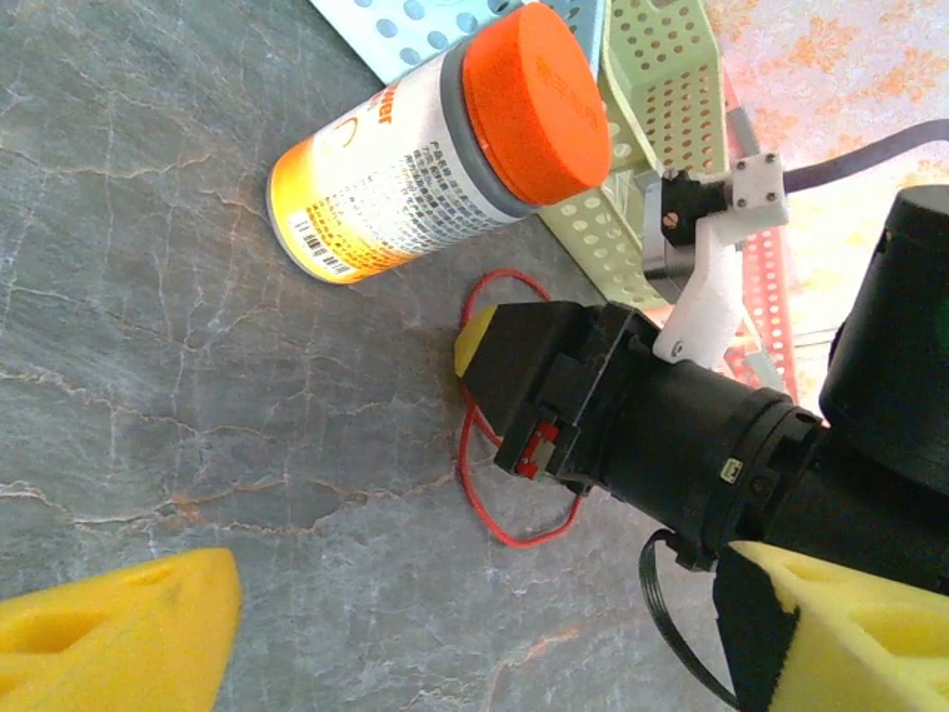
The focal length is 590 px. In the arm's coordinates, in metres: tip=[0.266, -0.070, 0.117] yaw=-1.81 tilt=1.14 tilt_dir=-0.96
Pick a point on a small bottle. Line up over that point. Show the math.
Small bottle: pixel (493, 132)
Where the gripper would land: (146, 559)
Error right in the image ≈ 0.025 m
Error up in the image ≈ 0.104 m
Image right, in the arm's axes = (cos(yaw), sin(yaw)) = (cos(-1.81), sin(-1.81)) = (-0.237, -0.972)
Image up, in the arm's axes = (-sin(yaw), cos(yaw)) = (0.972, -0.237)
Move = error right × image right + error up × image up = 0.025 × (-0.237, -0.972) + 0.104 × (0.972, -0.237) = (0.095, -0.049) m
New position = tip + move = (0.266, -0.070) + (0.095, -0.049) = (0.361, -0.119) m
Distance to move = √(0.095² + (-0.049)²) = 0.107 m
Lined up before moving (within 0.02 m)? 0.107 ≥ 0.02, so no
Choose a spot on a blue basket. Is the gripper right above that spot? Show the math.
Blue basket: pixel (393, 33)
Where the gripper would land: (146, 559)
Error right in the image ≈ 0.054 m
Error up in the image ≈ 0.202 m
Image right, in the arm's axes = (cos(yaw), sin(yaw)) = (cos(-1.81), sin(-1.81)) = (-0.237, -0.972)
Image up, in the arm's axes = (-sin(yaw), cos(yaw)) = (0.972, -0.237)
Move = error right × image right + error up × image up = 0.054 × (-0.237, -0.972) + 0.202 × (0.972, -0.237) = (0.184, -0.100) m
New position = tip + move = (0.266, -0.070) + (0.184, -0.100) = (0.450, -0.170) m
Distance to move = √(0.184² + (-0.100)²) = 0.209 m
Lined up (within 0.02 m)? 0.209 ≥ 0.02, so no
